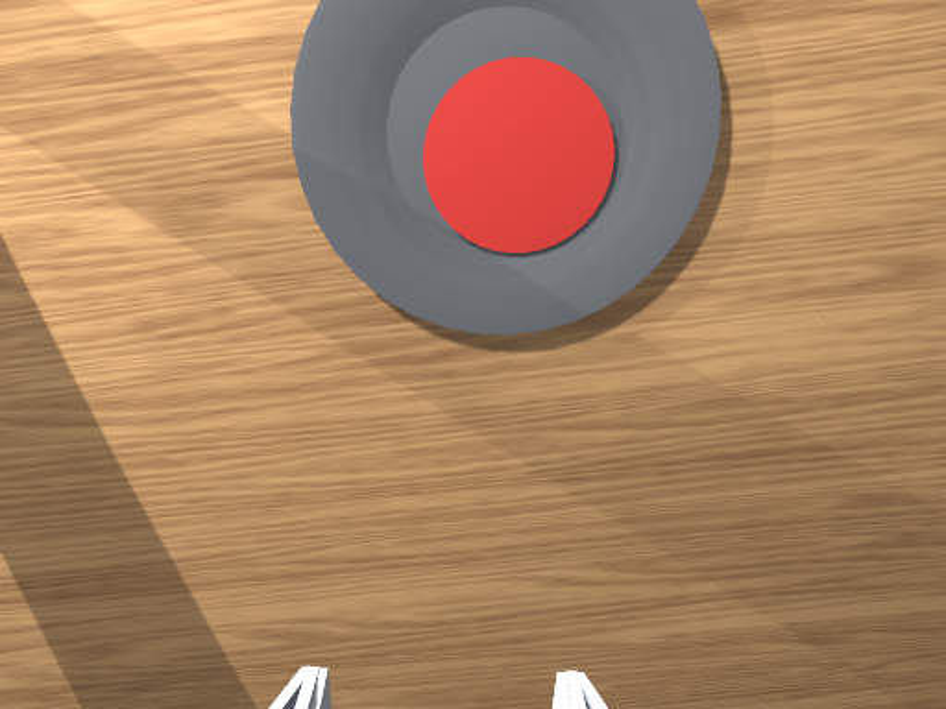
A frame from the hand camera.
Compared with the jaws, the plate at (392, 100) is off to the left.
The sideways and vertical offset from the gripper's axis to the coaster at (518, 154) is 28 millimetres right and 44 millimetres up.
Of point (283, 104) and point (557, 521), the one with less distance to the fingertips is point (283, 104).
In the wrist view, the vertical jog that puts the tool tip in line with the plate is 66 millimetres up.
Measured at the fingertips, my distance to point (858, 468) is 373 millimetres.
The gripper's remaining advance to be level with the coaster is 239 millimetres.
